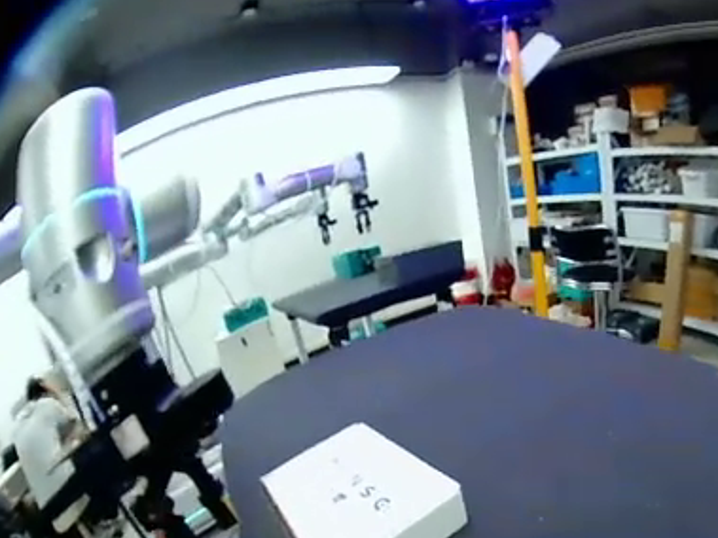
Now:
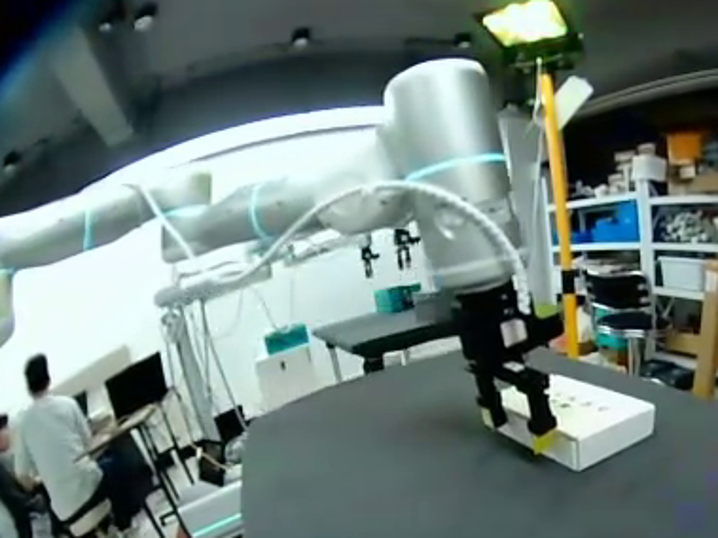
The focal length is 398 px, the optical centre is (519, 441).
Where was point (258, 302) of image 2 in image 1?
[215, 279]
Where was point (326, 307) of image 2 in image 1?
[284, 277]
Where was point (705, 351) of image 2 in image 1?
[670, 301]
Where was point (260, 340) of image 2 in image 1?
[219, 318]
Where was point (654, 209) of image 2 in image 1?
[616, 161]
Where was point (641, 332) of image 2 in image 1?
[607, 285]
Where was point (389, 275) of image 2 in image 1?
[347, 240]
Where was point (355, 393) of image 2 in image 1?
[329, 368]
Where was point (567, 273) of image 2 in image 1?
[535, 230]
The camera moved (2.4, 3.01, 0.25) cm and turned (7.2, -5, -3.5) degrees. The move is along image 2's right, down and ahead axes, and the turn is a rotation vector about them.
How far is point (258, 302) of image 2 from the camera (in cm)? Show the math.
Match in image 1: (215, 279)
Lens distortion: too large to triangulate
Depth by eye ≈ 253.8 cm
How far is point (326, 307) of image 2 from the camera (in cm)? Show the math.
Match in image 1: (284, 277)
Lens distortion: too large to triangulate
Depth by eye ≈ 291.3 cm
